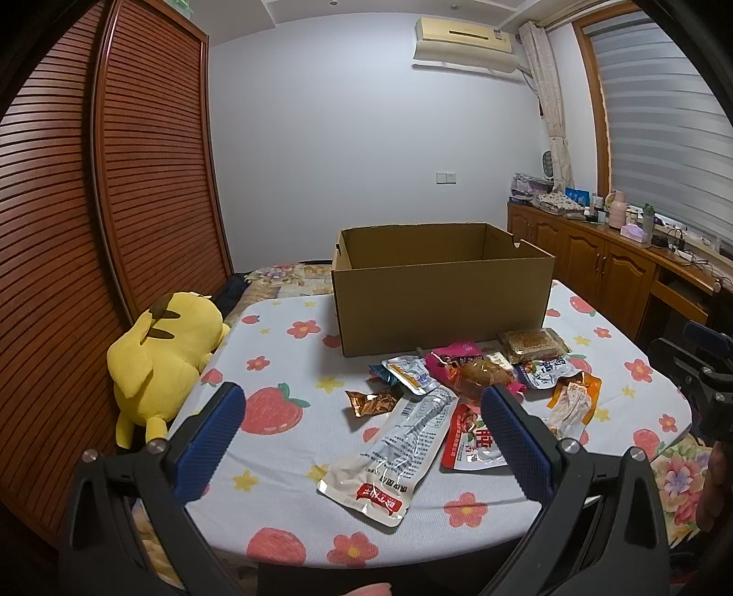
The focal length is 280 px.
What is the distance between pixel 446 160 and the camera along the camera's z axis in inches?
78.15

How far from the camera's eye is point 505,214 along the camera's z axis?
2195 millimetres

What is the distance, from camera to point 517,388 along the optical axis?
262 millimetres

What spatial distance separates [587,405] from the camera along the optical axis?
21.8 cm

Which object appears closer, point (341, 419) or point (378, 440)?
point (378, 440)

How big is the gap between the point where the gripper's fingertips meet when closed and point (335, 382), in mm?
212

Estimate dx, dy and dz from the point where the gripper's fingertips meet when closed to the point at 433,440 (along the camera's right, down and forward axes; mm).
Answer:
(62, 87, 95)

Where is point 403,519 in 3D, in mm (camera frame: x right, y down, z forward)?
(31, 167, 170)

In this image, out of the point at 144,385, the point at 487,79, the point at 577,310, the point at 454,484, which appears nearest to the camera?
the point at 454,484

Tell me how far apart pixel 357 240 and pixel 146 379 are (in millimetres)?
561

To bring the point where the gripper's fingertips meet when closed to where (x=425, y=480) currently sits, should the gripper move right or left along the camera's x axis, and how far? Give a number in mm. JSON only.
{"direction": "right", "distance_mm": 53}

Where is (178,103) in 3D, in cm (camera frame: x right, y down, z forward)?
(-73.5, -79.6, 71.8)

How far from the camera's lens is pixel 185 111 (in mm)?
781

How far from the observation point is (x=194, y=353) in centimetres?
60.3

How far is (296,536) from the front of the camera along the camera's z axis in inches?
6.23

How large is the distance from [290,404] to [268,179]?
2.12 m

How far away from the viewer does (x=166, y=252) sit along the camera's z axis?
2.528ft

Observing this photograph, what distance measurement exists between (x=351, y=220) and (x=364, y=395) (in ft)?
6.73

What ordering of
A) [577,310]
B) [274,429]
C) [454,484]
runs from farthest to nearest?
[577,310] > [274,429] > [454,484]

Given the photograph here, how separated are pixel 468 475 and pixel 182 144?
1.28 meters

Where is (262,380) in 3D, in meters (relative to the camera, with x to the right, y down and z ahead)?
(-0.131, 0.098, 0.337)

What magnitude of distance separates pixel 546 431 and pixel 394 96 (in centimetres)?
234.4

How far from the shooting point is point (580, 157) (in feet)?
4.78

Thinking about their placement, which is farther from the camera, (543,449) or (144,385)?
(144,385)

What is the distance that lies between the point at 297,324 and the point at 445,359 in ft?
0.85

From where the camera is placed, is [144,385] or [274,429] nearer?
[274,429]

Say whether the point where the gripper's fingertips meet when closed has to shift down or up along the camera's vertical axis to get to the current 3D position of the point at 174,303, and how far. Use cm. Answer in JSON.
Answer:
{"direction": "up", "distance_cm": 3.7}
